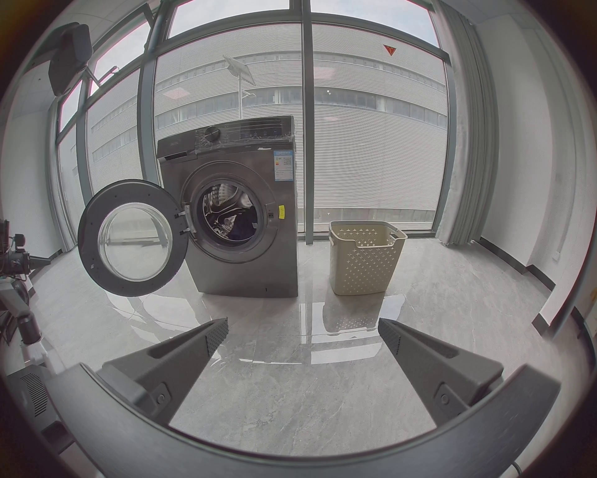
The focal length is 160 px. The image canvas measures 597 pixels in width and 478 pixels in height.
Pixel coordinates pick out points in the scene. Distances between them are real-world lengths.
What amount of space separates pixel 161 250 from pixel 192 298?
40.5 cm

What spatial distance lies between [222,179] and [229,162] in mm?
75

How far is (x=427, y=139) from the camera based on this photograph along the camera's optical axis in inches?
43.68

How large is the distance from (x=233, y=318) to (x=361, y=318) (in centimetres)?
62.0

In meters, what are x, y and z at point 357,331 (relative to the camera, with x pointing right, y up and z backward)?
(0.263, -0.415, -0.640)

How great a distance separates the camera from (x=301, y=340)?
0.62m

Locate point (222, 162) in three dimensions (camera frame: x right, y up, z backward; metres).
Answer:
(-0.289, 0.286, -0.539)

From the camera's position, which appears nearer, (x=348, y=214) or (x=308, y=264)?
(x=308, y=264)

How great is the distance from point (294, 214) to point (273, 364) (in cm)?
59.3

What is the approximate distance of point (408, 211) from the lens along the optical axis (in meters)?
1.46

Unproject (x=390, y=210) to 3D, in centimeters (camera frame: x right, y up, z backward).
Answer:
(89.2, 28.0, -144.4)

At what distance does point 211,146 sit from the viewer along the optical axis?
502 mm

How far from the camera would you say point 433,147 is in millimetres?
1144

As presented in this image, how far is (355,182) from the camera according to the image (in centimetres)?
130.2

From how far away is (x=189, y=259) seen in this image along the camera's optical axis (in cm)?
72.9

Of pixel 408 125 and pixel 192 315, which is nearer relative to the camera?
pixel 192 315

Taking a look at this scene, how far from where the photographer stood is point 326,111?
1013 mm

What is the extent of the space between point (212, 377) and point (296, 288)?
0.55m

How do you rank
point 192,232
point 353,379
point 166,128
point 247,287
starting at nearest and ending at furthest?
point 353,379
point 192,232
point 247,287
point 166,128

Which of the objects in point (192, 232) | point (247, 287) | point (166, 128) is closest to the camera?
point (192, 232)

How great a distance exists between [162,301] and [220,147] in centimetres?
92.5

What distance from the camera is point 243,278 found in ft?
2.55

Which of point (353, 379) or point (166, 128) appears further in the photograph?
point (166, 128)
